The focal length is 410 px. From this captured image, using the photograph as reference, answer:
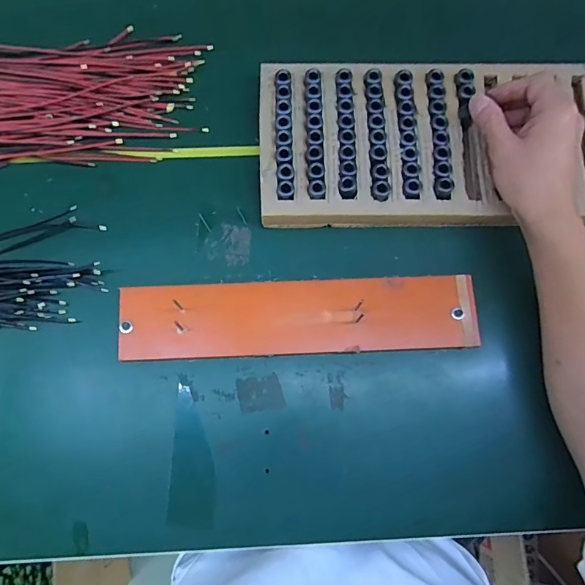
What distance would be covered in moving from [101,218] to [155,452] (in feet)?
0.787

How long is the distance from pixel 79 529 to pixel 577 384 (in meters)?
0.450

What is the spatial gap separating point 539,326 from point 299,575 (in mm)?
314

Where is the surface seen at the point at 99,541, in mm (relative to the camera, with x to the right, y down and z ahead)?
(-171, 220, 331)

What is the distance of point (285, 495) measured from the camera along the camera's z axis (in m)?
0.358

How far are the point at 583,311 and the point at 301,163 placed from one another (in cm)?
28.5

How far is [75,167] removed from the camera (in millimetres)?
431

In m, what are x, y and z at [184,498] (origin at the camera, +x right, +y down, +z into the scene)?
(-0.099, 0.187, 0.348)

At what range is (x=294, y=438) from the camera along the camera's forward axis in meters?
0.374

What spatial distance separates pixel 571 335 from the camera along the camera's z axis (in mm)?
363

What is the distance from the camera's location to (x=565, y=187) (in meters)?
0.363

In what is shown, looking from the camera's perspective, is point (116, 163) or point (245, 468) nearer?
point (245, 468)

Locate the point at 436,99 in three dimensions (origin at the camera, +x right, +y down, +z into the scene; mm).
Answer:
(145, -194, 451)

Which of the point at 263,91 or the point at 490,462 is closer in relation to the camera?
the point at 490,462

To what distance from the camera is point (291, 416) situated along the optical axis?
14.94 inches

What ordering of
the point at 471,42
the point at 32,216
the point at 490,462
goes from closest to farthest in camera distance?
the point at 490,462
the point at 32,216
the point at 471,42

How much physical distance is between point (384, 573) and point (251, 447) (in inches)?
6.49

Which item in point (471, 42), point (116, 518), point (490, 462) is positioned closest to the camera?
point (116, 518)

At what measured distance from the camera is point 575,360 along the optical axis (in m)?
0.357

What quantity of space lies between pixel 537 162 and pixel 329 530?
36.9cm

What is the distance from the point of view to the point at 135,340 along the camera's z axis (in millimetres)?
378

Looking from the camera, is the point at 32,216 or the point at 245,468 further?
the point at 32,216

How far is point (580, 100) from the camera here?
485mm
